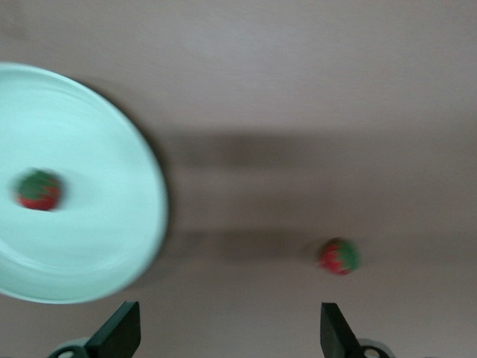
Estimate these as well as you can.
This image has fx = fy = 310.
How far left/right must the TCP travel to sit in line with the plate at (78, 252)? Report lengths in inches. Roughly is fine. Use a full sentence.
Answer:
Measured sideways from the fingers, the position of the plate at (78, 252) is 6 inches to the left.
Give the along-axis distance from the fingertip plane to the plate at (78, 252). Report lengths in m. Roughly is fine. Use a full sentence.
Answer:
Along the tool axis, the plate at (78, 252) sits beyond the tool tip by 0.12 metres.
